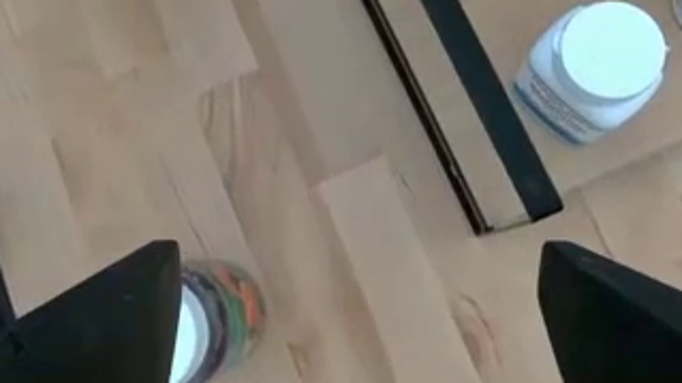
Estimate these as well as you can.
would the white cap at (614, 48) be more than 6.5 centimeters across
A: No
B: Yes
A
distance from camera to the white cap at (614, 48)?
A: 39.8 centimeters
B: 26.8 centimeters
B
